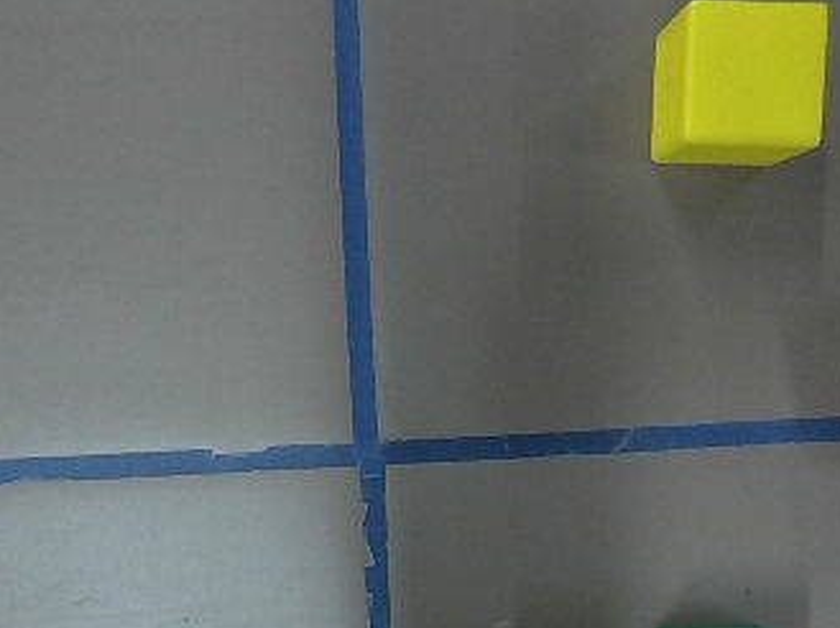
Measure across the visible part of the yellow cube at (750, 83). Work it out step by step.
Real size: about 6.0 cm
Endpoints: (654, 79), (822, 86)
Size in pixels = sqrt((822 - 654)^2 + (86 - 79)^2) = 168 px
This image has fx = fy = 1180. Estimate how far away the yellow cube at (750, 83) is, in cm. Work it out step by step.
Distance = focal length * real size / size in pixels = 1180 * 6.0 / 168 = 42.1 cm
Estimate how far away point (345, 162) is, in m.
0.465
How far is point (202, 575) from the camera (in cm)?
48.4
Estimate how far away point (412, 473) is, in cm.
48.1
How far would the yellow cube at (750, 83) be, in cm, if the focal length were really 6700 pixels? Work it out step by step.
Distance = focal length * real size / size in pixels = 6700 * 6.0 / 168 = 239.3 cm
